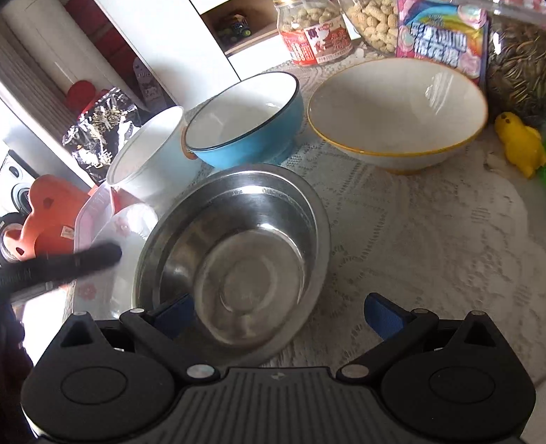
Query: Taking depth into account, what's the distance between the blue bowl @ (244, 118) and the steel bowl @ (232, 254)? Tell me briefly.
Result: Approximately 18.0 cm.
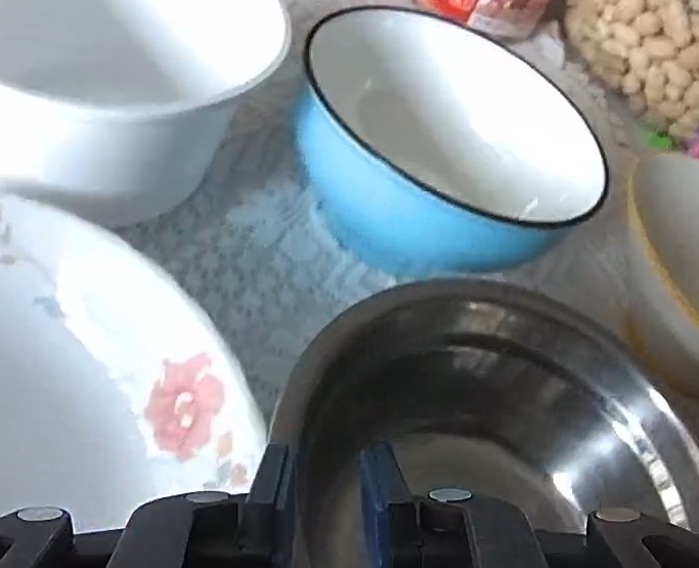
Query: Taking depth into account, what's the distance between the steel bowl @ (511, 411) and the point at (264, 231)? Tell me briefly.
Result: Approximately 12.8 cm.
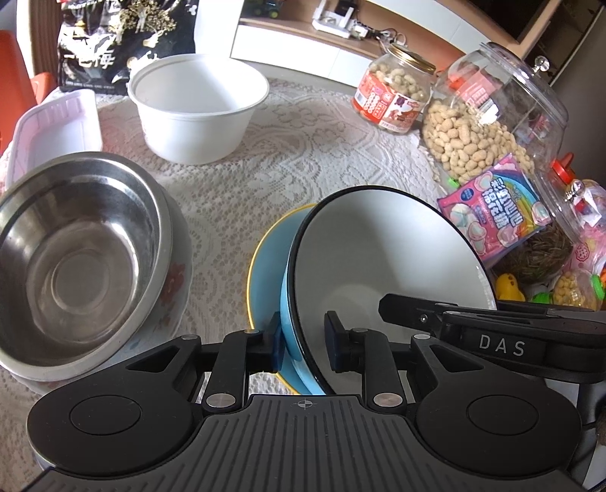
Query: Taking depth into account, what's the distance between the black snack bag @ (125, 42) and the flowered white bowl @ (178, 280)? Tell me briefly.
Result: Approximately 34.3 cm.
